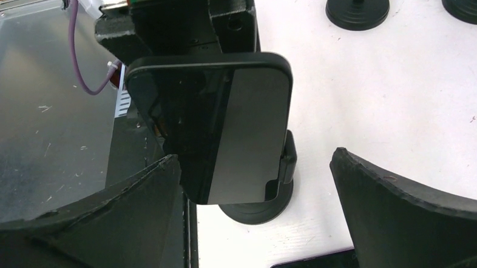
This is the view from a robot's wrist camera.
Prompt: How far to the left or right of where the gripper is pointing is the phone located at (211, 99) (centimeters)?
Response: left by 1.9 cm

